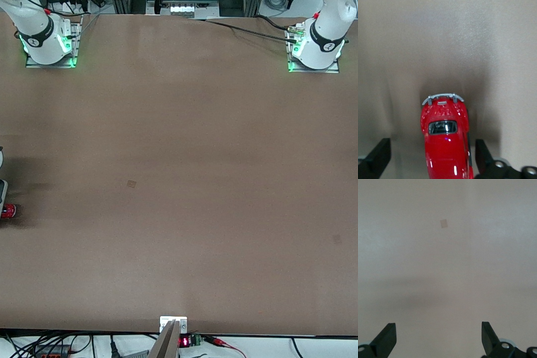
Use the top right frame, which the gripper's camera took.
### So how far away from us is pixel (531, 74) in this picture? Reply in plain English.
From the viewpoint of this photo, pixel (531, 74) is 14.8 cm away.

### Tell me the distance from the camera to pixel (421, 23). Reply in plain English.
Pixel (421, 23) sits 14.6 cm from the camera.

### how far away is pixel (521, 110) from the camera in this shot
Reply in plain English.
Pixel (521, 110) sits 15.5 cm from the camera.

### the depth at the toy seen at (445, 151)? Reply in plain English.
The picture puts the toy seen at (445, 151) at a depth of 12.2 cm.

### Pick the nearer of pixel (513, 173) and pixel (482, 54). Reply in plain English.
Of pixel (513, 173) and pixel (482, 54), the shallower in depth is pixel (513, 173).

